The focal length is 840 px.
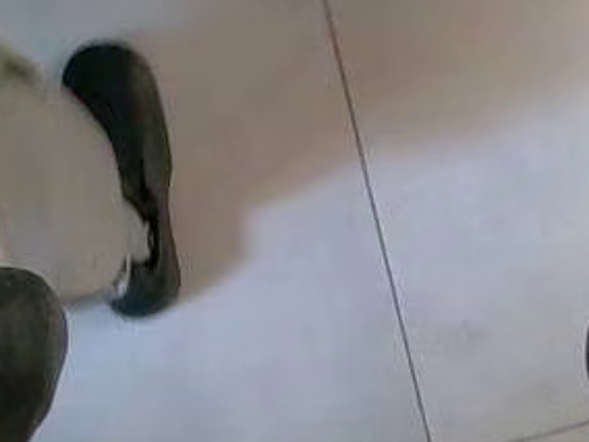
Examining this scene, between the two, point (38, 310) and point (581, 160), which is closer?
point (38, 310)

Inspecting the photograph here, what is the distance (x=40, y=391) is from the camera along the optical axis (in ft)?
0.329

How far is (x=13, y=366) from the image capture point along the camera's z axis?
9.1 centimetres

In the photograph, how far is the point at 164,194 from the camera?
22.21 inches

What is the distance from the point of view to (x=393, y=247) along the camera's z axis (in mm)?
607

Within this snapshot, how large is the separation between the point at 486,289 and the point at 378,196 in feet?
0.347

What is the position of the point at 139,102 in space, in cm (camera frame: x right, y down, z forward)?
(-10.0, -7.6, 54.3)

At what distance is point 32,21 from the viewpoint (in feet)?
1.913

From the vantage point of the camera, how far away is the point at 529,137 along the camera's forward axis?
1.975 feet

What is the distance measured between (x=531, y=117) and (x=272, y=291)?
0.728 feet

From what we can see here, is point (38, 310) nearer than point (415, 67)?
Yes

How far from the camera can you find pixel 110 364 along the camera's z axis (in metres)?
0.615

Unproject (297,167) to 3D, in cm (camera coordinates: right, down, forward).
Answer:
(0.2, -3.8, 60.0)

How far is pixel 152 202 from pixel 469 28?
0.824ft

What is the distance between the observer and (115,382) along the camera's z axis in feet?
2.024

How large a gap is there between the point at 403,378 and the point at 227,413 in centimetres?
13.4

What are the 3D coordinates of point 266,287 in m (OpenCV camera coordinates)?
(-0.020, 0.048, 0.608)

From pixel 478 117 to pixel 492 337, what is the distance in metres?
0.162

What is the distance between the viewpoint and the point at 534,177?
606mm

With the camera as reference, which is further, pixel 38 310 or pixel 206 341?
pixel 206 341

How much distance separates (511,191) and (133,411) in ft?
1.049
